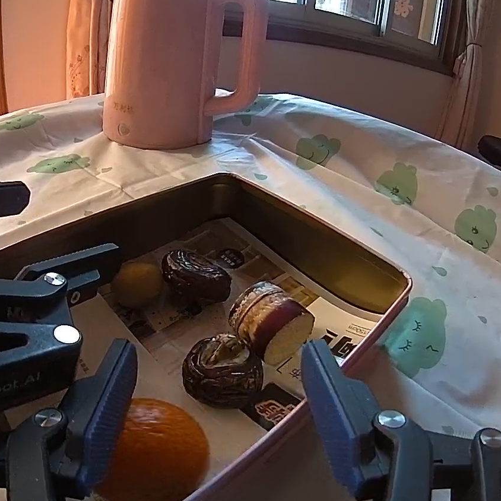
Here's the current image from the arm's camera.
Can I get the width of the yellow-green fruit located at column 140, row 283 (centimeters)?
2.9 centimeters
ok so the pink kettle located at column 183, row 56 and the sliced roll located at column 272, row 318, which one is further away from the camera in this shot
the pink kettle
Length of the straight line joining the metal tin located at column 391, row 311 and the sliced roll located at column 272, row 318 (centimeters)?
5.6 centimeters
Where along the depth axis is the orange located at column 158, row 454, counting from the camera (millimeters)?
103 millimeters
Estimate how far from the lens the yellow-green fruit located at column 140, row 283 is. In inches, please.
7.4 inches
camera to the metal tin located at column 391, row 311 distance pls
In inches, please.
6.0 inches
